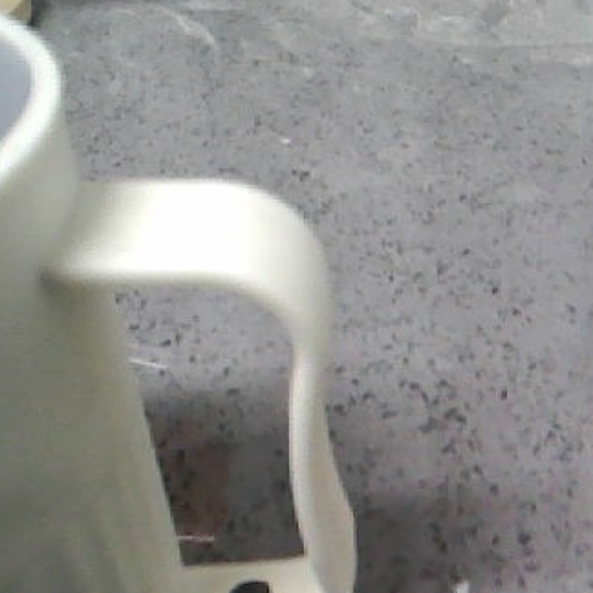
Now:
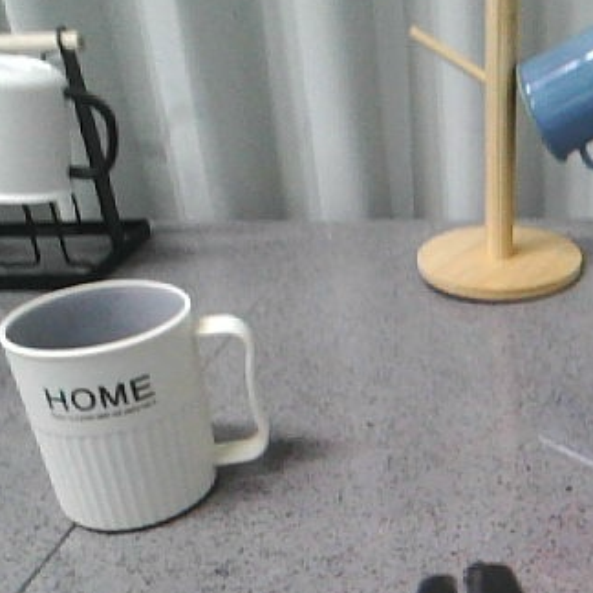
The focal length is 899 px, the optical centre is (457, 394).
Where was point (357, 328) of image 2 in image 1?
out of view
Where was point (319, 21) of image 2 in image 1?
out of view
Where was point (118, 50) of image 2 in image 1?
out of view
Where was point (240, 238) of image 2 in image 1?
out of view
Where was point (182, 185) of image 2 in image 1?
out of view
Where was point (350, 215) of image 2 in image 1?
out of view
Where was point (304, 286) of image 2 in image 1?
out of view
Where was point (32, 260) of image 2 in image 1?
out of view
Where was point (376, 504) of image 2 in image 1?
out of view
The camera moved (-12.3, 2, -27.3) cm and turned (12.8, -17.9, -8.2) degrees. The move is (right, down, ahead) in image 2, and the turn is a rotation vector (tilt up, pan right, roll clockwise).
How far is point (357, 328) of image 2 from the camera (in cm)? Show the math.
In image 1: out of view, so can't triangulate
Depth by eye ~ 61.9 cm
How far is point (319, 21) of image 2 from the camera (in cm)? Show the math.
In image 1: out of view, so can't triangulate
Depth by eye ~ 75.7 cm
